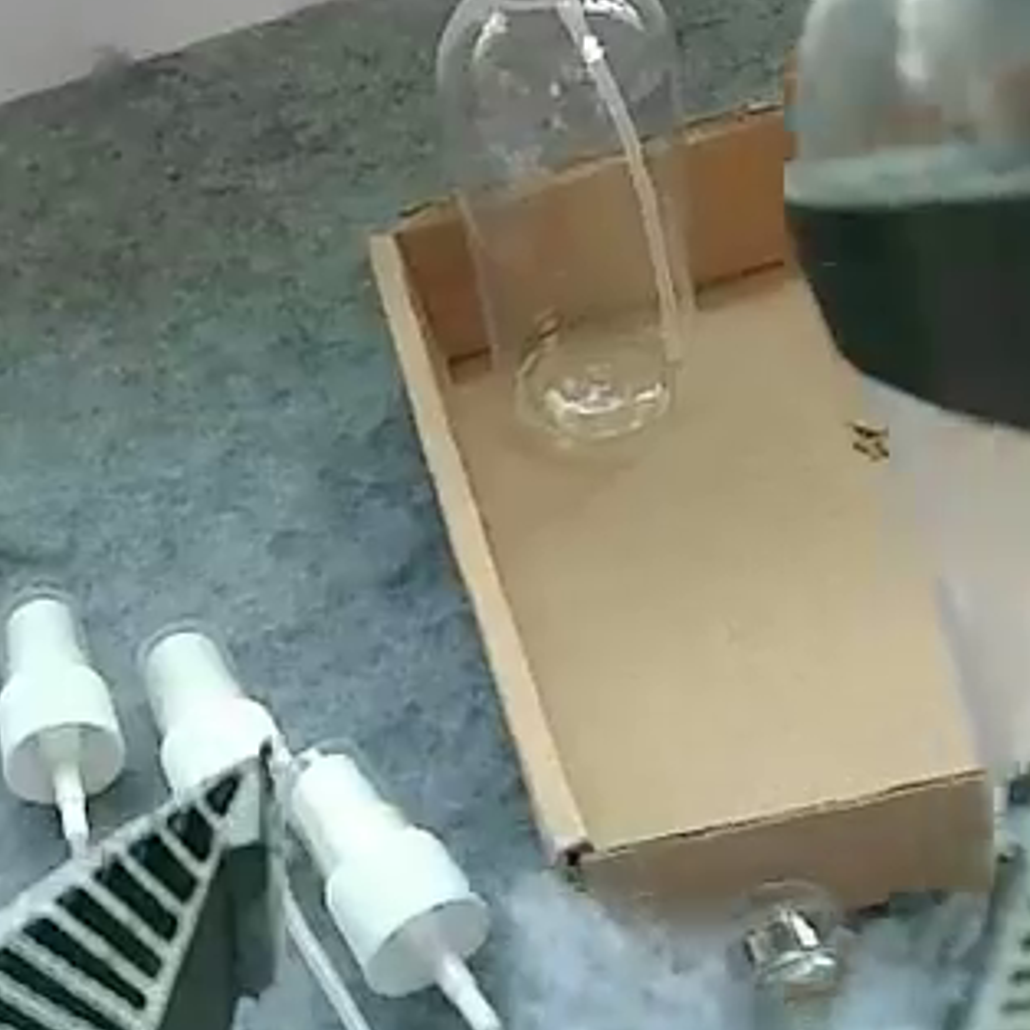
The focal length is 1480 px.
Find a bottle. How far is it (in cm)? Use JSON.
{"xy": [556, 60], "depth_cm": 24.2}
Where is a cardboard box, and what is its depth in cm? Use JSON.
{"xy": [710, 618], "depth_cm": 26.9}
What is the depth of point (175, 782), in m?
0.258
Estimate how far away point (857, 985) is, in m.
0.209
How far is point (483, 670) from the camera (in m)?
0.276
